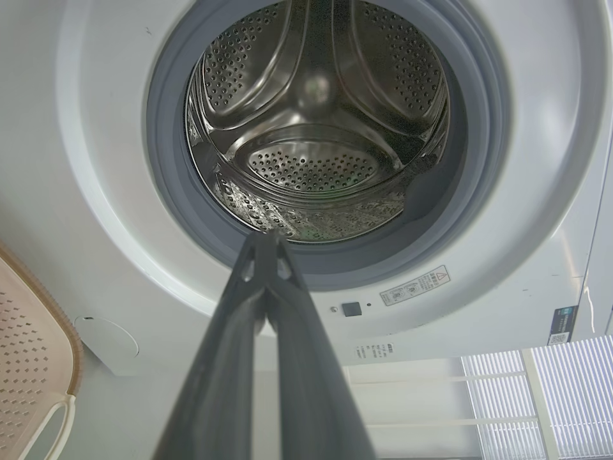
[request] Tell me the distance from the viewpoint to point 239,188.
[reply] 0.728 metres
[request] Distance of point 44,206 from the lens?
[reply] 0.343 metres
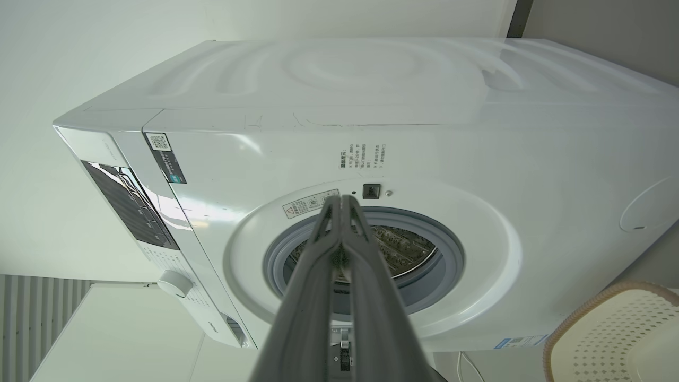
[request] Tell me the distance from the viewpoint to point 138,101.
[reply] 0.319 metres
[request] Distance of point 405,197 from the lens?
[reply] 0.344 metres
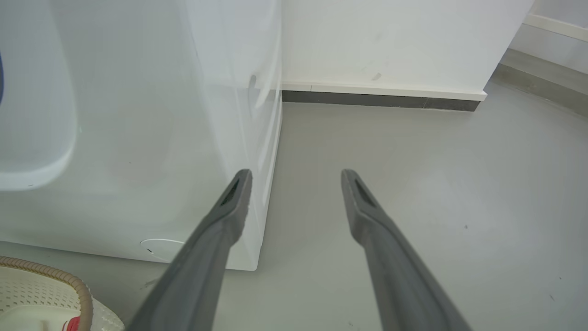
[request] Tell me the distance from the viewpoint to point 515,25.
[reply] 0.596 metres
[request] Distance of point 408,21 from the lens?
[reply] 0.616 metres
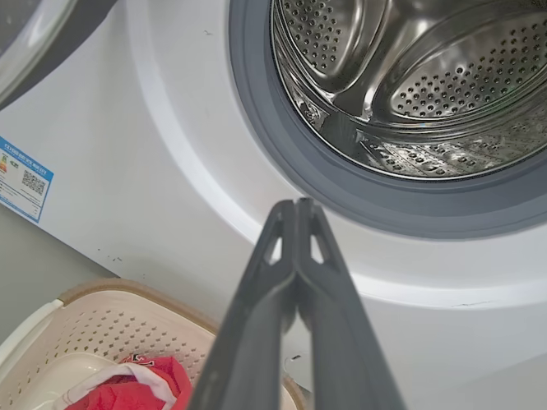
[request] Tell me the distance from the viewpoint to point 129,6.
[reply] 0.321 metres
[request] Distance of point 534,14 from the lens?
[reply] 0.582 metres
